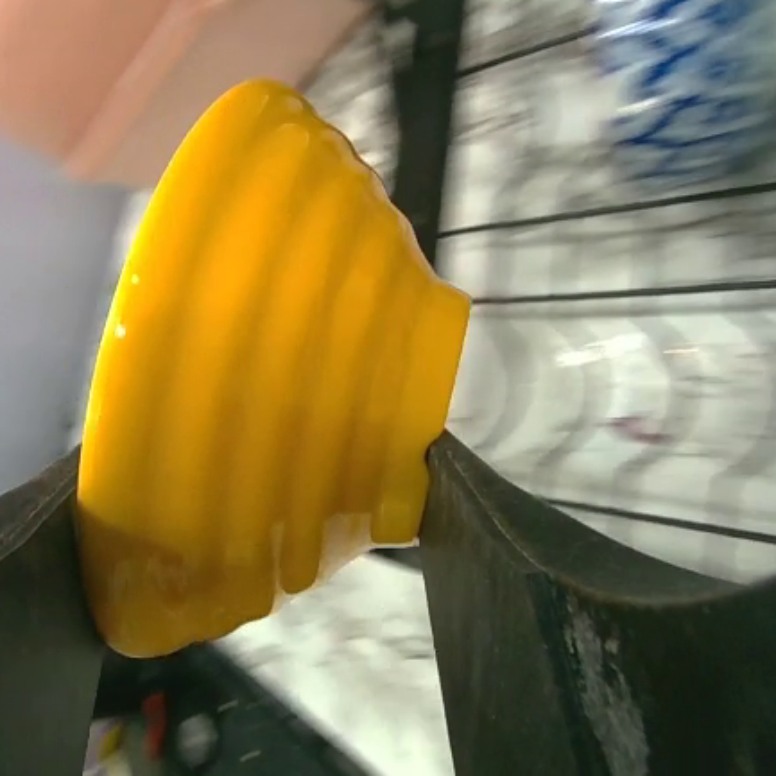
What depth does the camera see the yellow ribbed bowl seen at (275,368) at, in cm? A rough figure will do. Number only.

11

